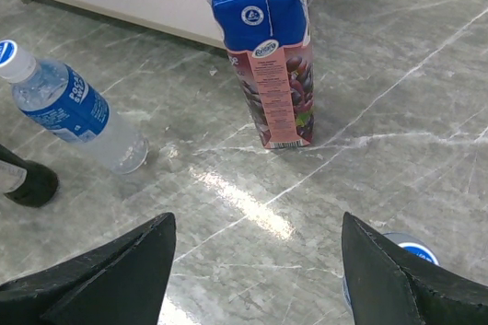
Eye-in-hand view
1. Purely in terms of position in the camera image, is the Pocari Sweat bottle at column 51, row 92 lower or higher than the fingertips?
Higher
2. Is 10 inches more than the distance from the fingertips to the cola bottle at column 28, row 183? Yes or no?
No
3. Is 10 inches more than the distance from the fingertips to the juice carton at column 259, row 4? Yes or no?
Yes
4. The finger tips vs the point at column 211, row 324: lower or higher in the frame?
Higher
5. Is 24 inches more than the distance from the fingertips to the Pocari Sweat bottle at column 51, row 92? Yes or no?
Yes
